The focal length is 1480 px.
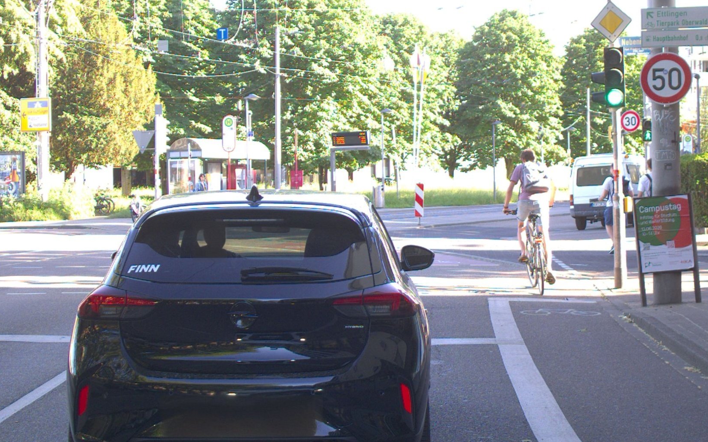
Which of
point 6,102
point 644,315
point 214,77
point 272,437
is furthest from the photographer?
point 214,77

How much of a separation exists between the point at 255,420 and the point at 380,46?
69355 mm

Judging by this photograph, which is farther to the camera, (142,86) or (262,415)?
(142,86)

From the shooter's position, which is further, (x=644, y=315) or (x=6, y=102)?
(x=6, y=102)

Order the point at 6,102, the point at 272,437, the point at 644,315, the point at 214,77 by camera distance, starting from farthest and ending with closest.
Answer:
1. the point at 214,77
2. the point at 6,102
3. the point at 644,315
4. the point at 272,437

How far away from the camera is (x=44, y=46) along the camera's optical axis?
57.7m

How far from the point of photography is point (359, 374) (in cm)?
646

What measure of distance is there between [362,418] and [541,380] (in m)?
4.96

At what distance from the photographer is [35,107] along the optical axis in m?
55.1

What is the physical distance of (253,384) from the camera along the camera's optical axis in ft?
21.1

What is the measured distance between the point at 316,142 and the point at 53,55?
909 inches

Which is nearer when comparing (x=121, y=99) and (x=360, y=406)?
(x=360, y=406)

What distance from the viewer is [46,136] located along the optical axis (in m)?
62.9

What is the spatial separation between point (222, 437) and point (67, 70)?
5582 centimetres

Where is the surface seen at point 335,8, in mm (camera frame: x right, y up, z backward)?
(-959, 10558, -73970)

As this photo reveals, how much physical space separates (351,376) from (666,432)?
3096 mm

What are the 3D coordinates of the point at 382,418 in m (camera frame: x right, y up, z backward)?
(0.13, -0.86, -6.50)

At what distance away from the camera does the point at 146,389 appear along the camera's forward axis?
6.58m

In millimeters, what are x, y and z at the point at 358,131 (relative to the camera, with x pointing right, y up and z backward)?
(220, 4588, -76529)

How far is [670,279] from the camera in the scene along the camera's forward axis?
22.0m

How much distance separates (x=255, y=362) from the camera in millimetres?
6484

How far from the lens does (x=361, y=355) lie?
6460mm

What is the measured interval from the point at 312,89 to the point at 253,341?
2752 inches
